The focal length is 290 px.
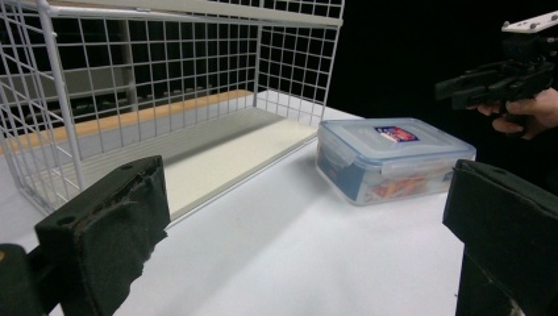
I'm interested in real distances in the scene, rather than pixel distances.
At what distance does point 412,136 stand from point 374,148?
3.31 inches

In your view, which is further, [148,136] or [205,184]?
[148,136]

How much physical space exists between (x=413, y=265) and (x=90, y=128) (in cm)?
47.0

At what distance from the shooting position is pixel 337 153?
35.3cm

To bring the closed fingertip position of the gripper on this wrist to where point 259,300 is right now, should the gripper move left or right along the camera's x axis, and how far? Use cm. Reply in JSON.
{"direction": "left", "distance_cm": 2.4}

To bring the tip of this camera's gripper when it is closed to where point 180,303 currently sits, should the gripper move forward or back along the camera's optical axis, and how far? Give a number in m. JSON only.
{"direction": "forward", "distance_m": 0.098}

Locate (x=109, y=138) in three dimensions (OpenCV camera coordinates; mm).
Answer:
(-241, -28, 404)

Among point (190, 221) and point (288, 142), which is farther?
point (288, 142)

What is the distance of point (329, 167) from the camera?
0.38m

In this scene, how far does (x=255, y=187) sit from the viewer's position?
35.9cm

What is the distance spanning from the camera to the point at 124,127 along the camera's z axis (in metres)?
0.44

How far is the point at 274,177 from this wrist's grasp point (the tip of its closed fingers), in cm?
27.5

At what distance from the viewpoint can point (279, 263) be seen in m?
0.26

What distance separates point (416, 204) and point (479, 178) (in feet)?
1.05

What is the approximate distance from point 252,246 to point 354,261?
9.8cm

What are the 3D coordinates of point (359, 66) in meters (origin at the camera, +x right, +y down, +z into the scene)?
(0.233, -0.265, 0.823)

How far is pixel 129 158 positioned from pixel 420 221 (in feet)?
1.19

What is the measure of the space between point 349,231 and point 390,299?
3.27 inches

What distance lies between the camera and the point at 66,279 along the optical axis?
0.179 feet

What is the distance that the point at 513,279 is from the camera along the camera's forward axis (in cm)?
6.6

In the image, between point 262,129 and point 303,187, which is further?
point 262,129

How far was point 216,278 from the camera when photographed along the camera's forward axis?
0.768ft

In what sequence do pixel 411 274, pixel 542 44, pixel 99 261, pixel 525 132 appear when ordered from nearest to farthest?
pixel 99 261, pixel 411 274, pixel 542 44, pixel 525 132

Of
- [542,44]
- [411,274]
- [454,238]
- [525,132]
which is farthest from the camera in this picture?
[525,132]

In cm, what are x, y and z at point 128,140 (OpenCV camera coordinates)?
(-21.6, -2.6, 40.7)

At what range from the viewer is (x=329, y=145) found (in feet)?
1.21

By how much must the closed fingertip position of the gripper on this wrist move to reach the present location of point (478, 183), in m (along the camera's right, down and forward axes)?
(0.044, -0.001, -0.037)
